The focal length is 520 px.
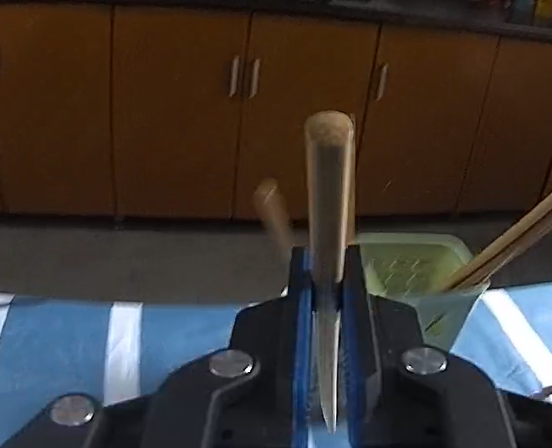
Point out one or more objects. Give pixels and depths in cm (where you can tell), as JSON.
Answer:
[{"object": "pale green perforated utensil holder", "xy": [412, 270], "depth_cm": 38.4}, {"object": "wooden chopstick", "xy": [329, 195]}]

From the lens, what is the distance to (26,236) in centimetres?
154.9

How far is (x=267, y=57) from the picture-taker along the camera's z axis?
1388mm

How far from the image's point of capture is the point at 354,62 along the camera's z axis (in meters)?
1.435

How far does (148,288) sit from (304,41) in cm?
83.7

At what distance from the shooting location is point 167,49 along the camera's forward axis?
133.4 centimetres

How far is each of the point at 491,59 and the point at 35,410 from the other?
1.582m

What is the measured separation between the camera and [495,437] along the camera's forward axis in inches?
2.51

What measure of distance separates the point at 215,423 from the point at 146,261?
5.008 ft

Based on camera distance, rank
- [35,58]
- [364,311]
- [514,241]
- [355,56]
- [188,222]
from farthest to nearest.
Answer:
[188,222]
[355,56]
[35,58]
[514,241]
[364,311]

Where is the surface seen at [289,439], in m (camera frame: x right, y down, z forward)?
(0.001, 0.033, 0.073)

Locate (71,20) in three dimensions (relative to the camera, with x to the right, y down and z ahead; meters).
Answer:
(-0.570, -0.528, 1.241)

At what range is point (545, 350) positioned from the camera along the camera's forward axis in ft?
1.572

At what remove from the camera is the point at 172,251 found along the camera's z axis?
1606 mm

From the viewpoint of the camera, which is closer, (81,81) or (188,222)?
(81,81)

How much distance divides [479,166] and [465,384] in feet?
5.898

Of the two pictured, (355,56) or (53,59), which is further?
(355,56)

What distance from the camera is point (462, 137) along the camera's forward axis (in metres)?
1.642
